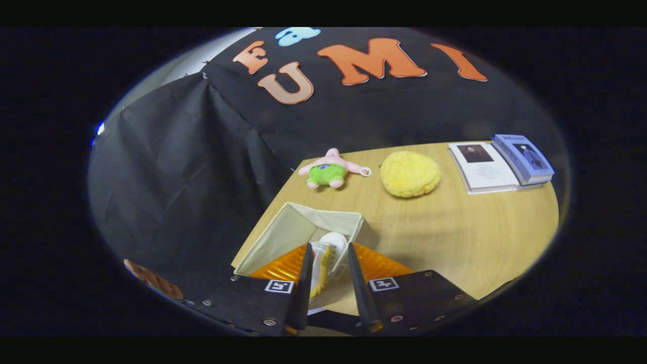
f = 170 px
Say the depth of the surface at (199, 252). Estimated at 25.7 inches.
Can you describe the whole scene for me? A gripper with orange fingers reaches over a light wooden table toward an open beige box. Behind the box are a pink and green plush toy, a fluffy yellow object and some books. Large colourful letters are fixed to a black backdrop behind the table.
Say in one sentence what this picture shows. A fisheye view shows a gripper at an open beige box on a wooden table that also holds soft toys and books.
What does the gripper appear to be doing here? Handling an item at the box
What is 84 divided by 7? 12
which of the yellow fluffy ball at (410, 173) and the surface at (187, 200) does the camera see from farther away That would be the surface at (187, 200).
The open beige fabric storage box at (285, 235) or the wooden table at (455, 237): which one is nearer the camera? The closer one is the wooden table.
Please report the distance between the lens and the surface at (280, 135). Its depth is about 34.5 inches.
